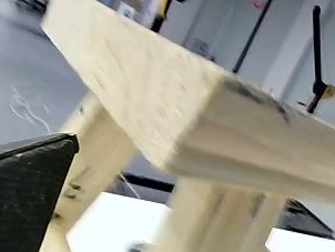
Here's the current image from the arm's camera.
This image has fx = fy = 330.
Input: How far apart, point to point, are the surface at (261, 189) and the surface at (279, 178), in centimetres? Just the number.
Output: 0.6
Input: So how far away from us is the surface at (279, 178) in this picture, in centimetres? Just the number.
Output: 9.8
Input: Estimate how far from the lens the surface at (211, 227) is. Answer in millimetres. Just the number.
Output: 116
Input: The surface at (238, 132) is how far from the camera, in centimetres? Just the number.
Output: 8.5
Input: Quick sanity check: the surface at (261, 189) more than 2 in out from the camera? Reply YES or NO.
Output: YES.
